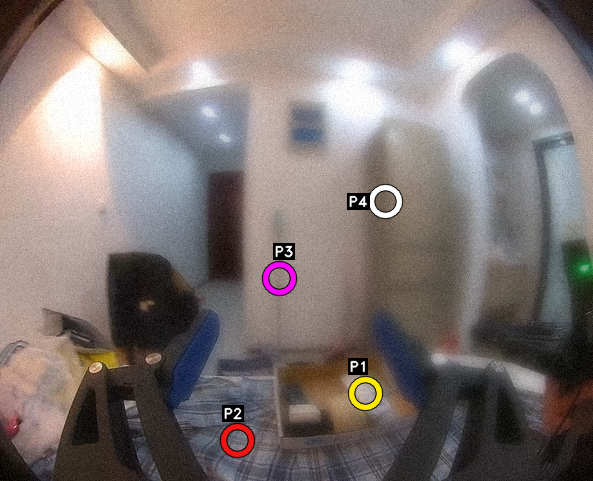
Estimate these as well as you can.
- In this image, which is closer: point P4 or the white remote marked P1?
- the white remote marked P1
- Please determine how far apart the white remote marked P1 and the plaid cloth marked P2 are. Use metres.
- 0.229 m
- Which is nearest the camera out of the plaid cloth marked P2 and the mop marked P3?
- the plaid cloth
